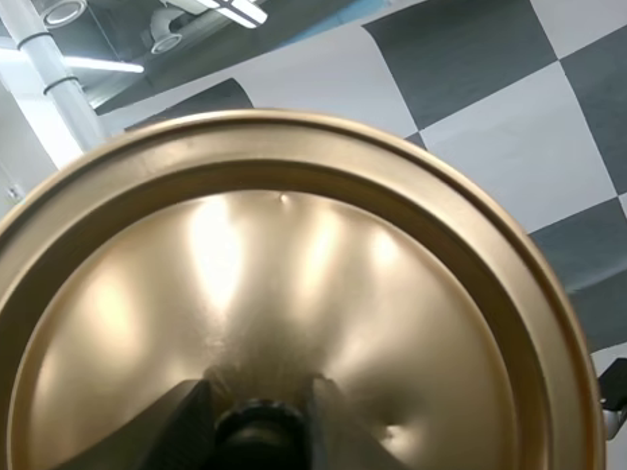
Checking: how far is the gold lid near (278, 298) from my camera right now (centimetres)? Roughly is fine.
14 cm, roughly.
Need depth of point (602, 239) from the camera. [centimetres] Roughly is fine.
It's 57 cm away.
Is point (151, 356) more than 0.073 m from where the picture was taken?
Yes.
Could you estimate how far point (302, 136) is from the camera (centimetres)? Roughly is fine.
15 cm, roughly.
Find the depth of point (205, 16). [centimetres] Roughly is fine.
Close to 465 cm.
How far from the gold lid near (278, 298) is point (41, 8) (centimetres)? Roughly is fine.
That's roughly 405 cm.
